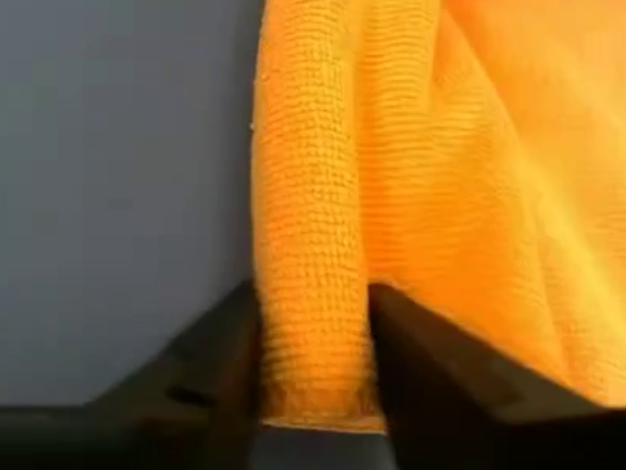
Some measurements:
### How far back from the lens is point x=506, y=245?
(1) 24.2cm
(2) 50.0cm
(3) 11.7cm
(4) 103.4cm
3

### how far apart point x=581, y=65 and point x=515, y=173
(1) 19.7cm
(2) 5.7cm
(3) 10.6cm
2

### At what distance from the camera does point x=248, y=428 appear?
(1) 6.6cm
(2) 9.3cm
2

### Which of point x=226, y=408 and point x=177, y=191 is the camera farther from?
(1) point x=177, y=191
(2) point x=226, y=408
1

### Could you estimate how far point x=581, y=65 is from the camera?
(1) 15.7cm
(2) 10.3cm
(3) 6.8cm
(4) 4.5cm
1

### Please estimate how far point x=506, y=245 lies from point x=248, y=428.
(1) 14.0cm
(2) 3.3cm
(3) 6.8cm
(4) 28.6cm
3

